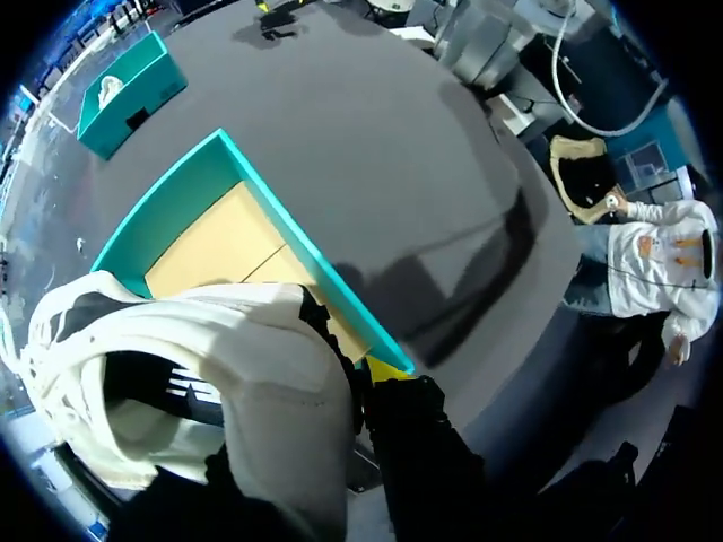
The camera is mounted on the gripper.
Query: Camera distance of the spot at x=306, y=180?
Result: 38.1 centimetres.
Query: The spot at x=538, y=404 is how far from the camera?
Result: 121.6 centimetres.
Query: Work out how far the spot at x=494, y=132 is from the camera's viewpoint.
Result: 44.9 centimetres.
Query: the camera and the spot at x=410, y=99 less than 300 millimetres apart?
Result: Nope.
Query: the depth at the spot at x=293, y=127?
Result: 38.8 centimetres.
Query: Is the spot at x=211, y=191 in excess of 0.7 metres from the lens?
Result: Nope.
